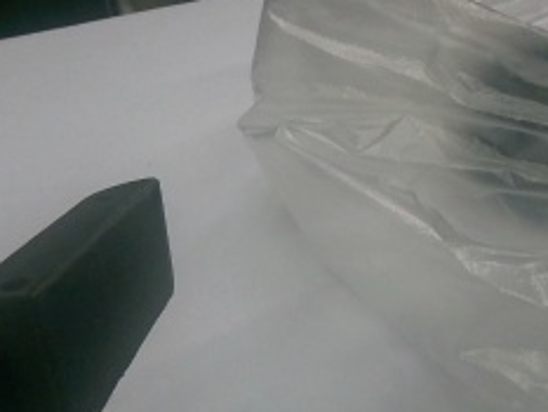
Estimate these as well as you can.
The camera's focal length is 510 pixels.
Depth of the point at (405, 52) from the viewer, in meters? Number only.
0.145
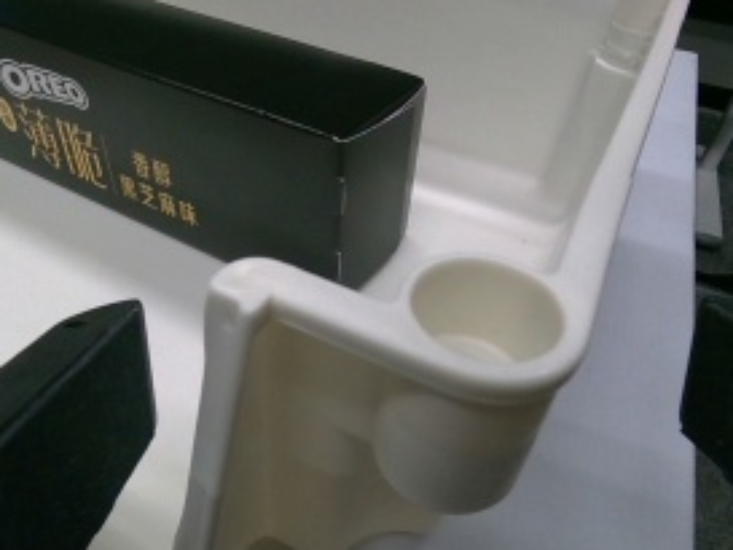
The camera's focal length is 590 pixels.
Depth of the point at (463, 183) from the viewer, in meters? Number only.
0.235
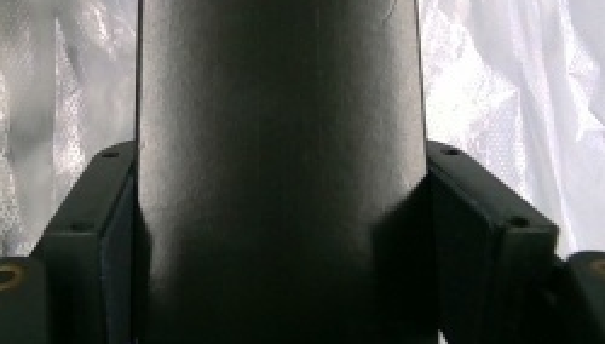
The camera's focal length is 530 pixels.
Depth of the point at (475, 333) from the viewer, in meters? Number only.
0.076
